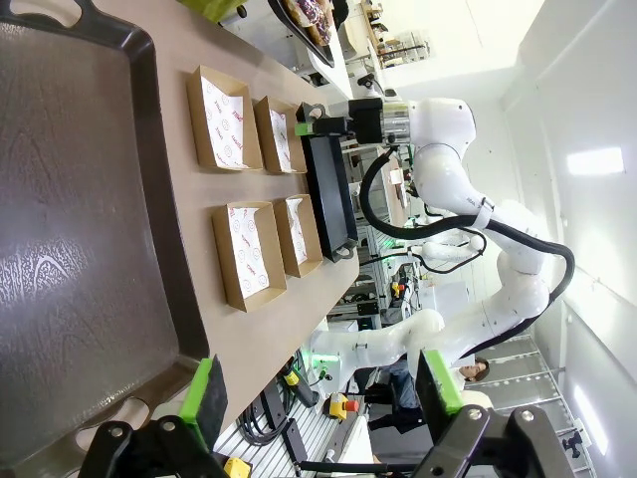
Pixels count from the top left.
straight-line distance the point at 200,46 to the point at 140,124 (meters):
0.217
the point at 505,72 depth (meters):
3.524
estimated depth of the point at 200,46 (meters):
0.469
camera range to the point at 84,254 (meters):
0.264
the point at 482,143 depth (meters):
4.146
the point at 323,270 or the point at 507,176 in front:
point at 323,270
the point at 140,124 distance from lens (meters):
0.337
